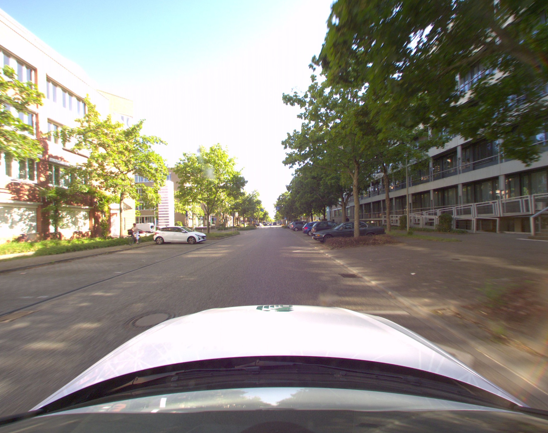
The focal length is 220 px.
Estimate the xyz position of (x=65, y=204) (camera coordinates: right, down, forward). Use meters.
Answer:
(-17.72, -0.96, 18.65)

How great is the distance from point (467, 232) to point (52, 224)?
29983 millimetres

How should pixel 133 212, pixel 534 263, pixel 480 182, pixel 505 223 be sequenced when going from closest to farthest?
pixel 534 263 → pixel 505 223 → pixel 480 182 → pixel 133 212

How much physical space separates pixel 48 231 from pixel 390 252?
2360cm

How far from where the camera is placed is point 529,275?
3237 millimetres

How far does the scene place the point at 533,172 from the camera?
16.3 metres

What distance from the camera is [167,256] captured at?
37.8 ft

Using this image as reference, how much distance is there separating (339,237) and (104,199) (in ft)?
71.7

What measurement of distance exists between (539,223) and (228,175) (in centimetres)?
2288

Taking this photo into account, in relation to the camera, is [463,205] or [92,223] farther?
[92,223]

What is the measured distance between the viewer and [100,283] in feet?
20.3

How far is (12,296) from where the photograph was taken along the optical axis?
202 inches

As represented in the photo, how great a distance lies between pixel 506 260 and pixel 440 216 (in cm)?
1222

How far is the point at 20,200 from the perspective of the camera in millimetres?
15257

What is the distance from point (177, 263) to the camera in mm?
9057

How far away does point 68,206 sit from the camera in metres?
18.6

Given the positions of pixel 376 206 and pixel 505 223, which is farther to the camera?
pixel 376 206

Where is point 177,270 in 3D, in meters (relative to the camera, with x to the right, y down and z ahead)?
(-3.35, 1.83, 7.60)

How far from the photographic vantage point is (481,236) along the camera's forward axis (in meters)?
12.9

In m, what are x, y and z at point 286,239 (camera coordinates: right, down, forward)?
(1.11, 2.10, 20.47)

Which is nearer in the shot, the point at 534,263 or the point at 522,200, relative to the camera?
the point at 534,263

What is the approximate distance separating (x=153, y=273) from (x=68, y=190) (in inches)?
727

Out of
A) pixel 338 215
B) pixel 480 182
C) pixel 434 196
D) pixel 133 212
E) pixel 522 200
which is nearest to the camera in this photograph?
pixel 522 200
